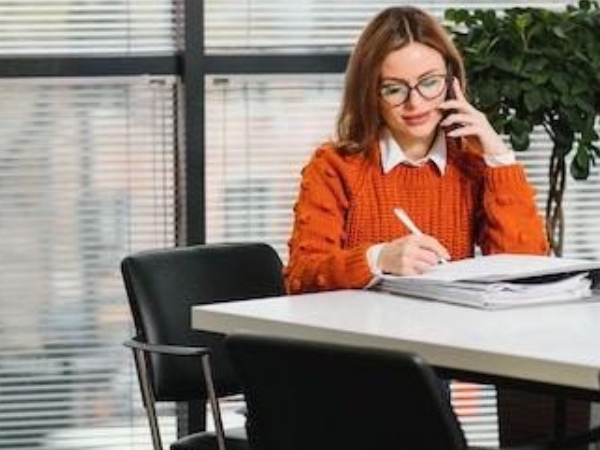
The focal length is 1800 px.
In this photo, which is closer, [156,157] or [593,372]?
[593,372]

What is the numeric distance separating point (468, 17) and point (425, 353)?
2.01m

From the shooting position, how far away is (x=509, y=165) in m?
3.90

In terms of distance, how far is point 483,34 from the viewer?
15.6ft

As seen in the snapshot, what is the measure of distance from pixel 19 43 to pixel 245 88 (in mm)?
665

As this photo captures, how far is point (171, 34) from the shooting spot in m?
5.28

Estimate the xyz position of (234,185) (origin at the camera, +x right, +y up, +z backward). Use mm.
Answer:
(-193, 116, -5327)

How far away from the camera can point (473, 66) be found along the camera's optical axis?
4691mm

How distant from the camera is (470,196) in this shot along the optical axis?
3.96 metres

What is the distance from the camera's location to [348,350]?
2617 millimetres

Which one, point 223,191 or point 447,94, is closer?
point 447,94

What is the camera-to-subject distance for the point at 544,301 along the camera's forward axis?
338cm

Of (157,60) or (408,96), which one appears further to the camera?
(157,60)

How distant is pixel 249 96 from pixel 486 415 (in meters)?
1.20

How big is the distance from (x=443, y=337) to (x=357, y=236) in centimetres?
87

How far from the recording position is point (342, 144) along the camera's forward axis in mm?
3864

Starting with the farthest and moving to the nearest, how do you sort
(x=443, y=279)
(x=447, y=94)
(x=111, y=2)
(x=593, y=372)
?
(x=111, y=2) → (x=447, y=94) → (x=443, y=279) → (x=593, y=372)

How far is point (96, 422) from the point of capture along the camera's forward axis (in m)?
5.26

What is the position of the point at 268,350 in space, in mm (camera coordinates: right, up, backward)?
(-48, -190, -2740)

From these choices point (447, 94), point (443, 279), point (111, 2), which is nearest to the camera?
point (443, 279)

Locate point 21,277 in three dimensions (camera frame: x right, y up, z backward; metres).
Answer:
(-0.79, -0.15, -5.18)

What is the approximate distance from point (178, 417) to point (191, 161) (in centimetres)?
76

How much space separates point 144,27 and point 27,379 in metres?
1.07
